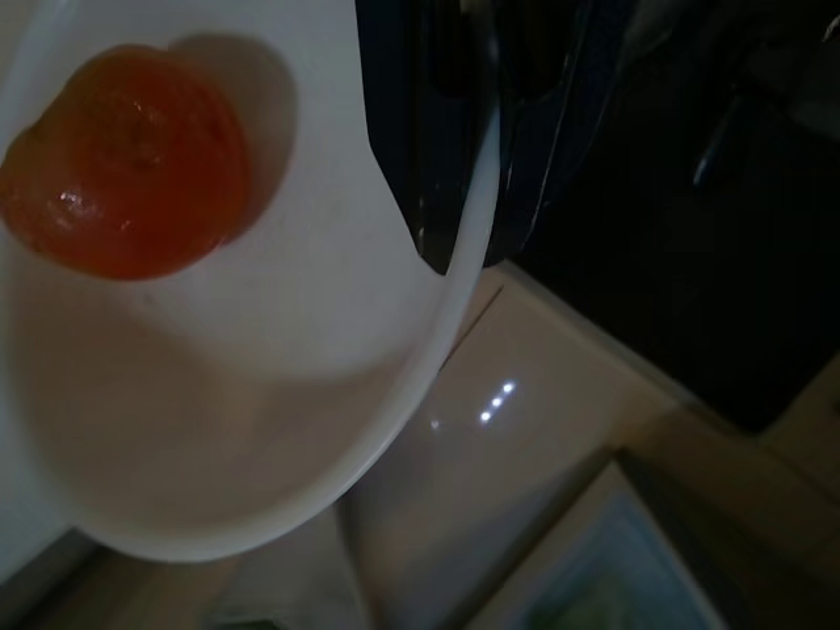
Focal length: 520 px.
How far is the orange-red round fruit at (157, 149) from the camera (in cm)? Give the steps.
True size ≈ 5.6 cm
Edges: (58, 262), (214, 86)
Size in pixels = sqrt((214 - 58)^2 + (262 - 86)^2) = 235 px
Distance = focal length * true size / size in pixels = 520 * 5.6 / 235 = 12.4 cm
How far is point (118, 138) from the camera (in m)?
0.11
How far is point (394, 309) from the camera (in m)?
0.12
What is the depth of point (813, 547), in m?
0.75
